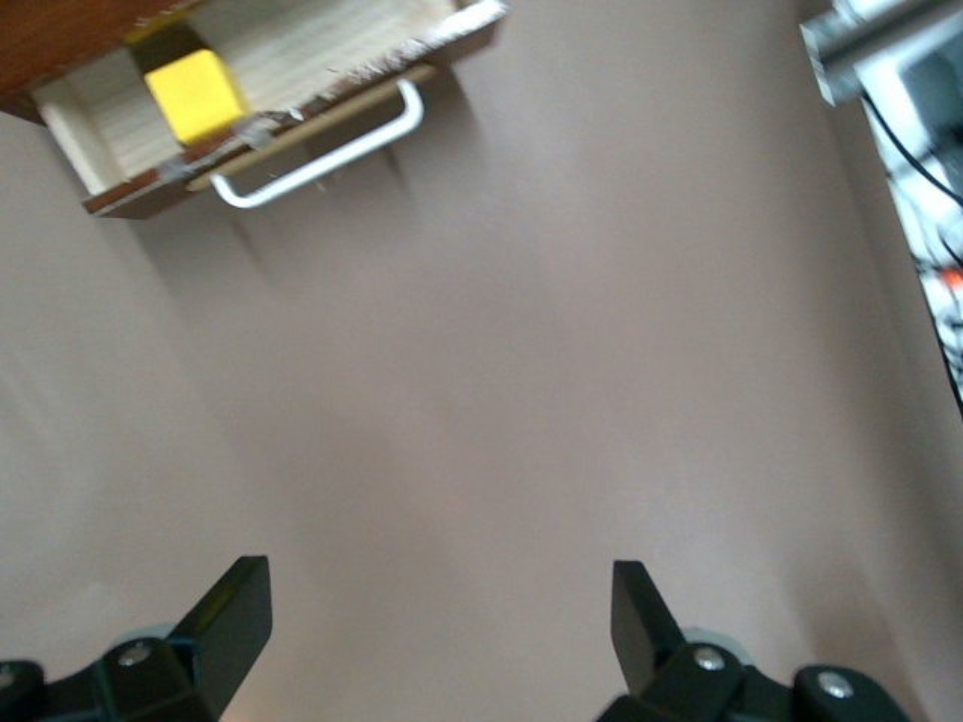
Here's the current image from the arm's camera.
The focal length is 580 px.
Input: Should someone behind the camera, looking the same way, grab the drawer at [319, 66] with their left or right hand to avoid reaching across their body?
[A] left
[B] right
Output: [A] left
Input: If this photo were cropped to just its left half, would most of the drawer at [319, 66] survive the crop?
[A] no
[B] yes
Output: [B] yes
Input: If the yellow block at [196, 91] were slid straight up to the top edge of the photo, would it still be in the left half?
[A] no
[B] yes
Output: [B] yes
